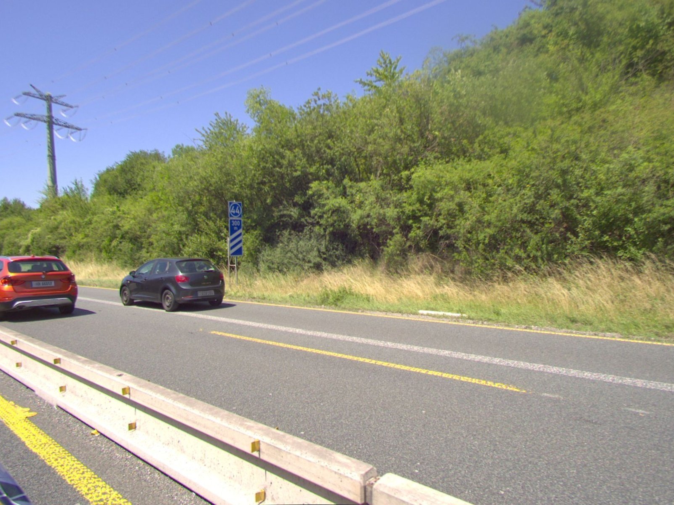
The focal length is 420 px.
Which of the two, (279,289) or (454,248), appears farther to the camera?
(279,289)

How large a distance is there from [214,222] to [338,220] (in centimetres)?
788

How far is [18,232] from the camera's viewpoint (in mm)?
46244

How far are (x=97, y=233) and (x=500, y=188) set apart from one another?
28.8 m

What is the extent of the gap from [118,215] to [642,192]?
2841cm

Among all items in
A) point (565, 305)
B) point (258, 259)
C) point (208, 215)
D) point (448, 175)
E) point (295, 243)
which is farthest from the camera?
point (208, 215)

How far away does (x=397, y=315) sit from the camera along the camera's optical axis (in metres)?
10.5

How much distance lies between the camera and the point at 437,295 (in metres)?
11.2

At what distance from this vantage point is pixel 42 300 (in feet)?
26.8

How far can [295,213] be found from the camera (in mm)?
17450

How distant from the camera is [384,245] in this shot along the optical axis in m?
16.5

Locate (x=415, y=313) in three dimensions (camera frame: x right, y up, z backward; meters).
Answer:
(1.91, -1.46, -10.36)

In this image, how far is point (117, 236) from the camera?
26.0m

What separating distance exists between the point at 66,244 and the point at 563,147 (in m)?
37.7

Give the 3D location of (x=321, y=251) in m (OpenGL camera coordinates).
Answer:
(-0.63, 0.07, -16.96)

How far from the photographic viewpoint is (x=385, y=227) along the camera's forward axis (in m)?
15.0

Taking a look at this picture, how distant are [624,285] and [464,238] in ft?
12.1

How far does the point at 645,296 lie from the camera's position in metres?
9.45

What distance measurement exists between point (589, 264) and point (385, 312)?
5.38 metres

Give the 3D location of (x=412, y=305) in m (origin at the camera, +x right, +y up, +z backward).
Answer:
(1.90, -1.30, -10.81)

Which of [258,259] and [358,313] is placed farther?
[258,259]

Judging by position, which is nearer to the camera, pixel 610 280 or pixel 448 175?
pixel 610 280

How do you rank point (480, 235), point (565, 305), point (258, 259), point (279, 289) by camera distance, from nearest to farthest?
point (565, 305)
point (480, 235)
point (279, 289)
point (258, 259)
